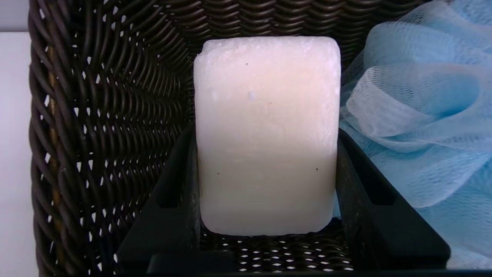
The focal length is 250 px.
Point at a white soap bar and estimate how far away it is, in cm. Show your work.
Pixel: (267, 135)
Endpoints: (267, 37), (267, 234)
Size in the image = 234 − 37 = 197 px
Real size ≈ 8.8 cm
Distance = focal length × real size / size in the image = 250 × 8.8 / 197 = 11.2 cm
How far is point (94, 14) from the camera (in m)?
0.11
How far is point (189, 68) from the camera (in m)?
0.18
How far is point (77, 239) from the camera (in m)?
0.10
